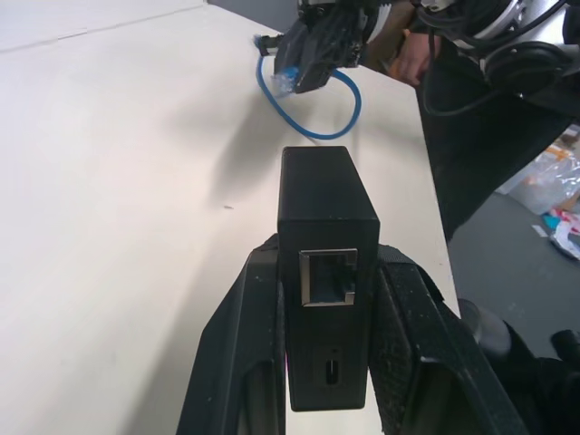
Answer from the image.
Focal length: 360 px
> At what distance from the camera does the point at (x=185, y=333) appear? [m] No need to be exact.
about 0.16 meters
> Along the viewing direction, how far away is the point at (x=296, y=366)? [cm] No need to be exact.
about 8 centimeters
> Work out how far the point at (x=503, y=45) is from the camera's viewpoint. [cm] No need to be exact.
about 29 centimeters
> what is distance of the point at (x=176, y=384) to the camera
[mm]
about 145 millimeters
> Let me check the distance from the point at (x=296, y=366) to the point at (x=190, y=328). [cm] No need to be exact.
about 10 centimeters
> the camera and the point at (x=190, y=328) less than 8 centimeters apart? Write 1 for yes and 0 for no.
0
